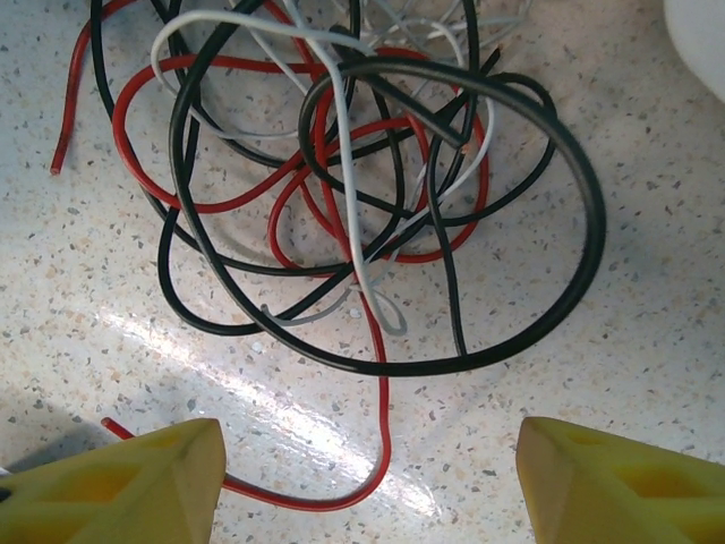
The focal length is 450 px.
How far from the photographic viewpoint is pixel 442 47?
0.546 feet

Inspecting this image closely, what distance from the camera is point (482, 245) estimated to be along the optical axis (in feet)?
0.566

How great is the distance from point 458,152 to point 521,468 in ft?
0.376

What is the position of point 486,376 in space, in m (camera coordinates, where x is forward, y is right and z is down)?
(0.176, 0.049, 0.040)

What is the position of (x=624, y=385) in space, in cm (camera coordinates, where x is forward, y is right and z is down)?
(17.6, 10.5, 4.4)

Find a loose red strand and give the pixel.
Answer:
(385,443)

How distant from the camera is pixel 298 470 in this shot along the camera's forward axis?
0.180 m

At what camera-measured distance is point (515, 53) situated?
166mm

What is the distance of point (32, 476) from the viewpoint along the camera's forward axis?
69 millimetres

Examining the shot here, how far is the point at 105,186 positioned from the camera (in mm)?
171

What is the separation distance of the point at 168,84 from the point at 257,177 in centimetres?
4.6

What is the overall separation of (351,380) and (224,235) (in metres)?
0.076

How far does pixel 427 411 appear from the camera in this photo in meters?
0.178

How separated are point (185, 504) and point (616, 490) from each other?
69 mm

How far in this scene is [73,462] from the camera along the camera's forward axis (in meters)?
0.072
